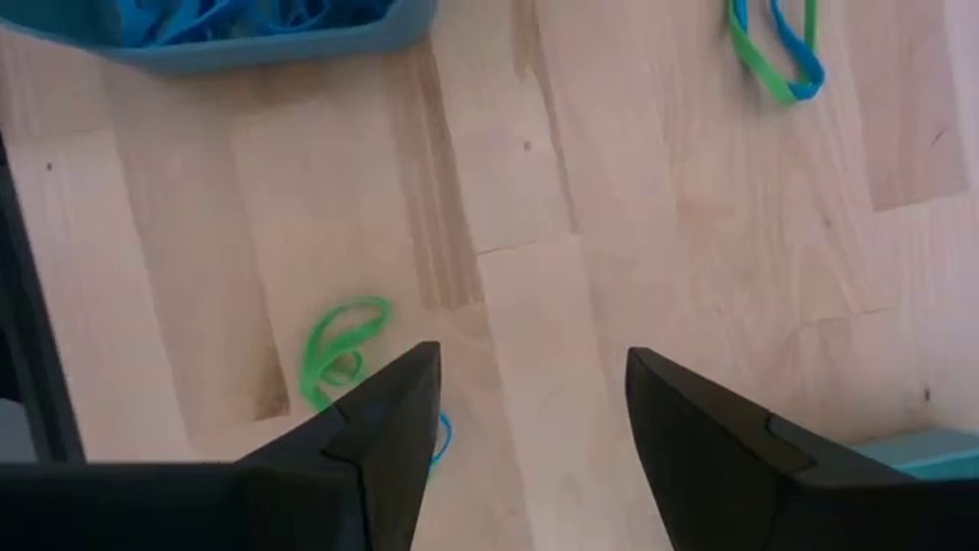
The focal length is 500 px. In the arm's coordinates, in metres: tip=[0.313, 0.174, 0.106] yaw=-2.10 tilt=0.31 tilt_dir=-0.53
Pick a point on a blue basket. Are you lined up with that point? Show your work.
Blue basket: at (77, 23)
Going straight down, the gripper lands at: (514, 309)
Offset right in the picture ≈ -0.164 m
Offset up in the picture ≈ 0.108 m
Picture right, in the arm's axes = (cos(yaw), sin(yaw)) = (cos(-2.10), sin(-2.10)) = (-0.505, -0.863)
Picture up, in the arm's axes = (-sin(yaw), cos(yaw)) = (0.863, -0.505)
Move = offset right × picture right + offset up × picture up = -0.164 × (-0.505, -0.863) + 0.108 × (0.863, -0.505) = (0.176, 0.087) m
Target = tip + move = (0.313, 0.174) + (0.176, 0.087) = (0.489, 0.261) m
Distance to move = √(0.176² + 0.087²) = 0.196 m
Lined up (within 0.02 m)? 0.196 ≥ 0.02, so no
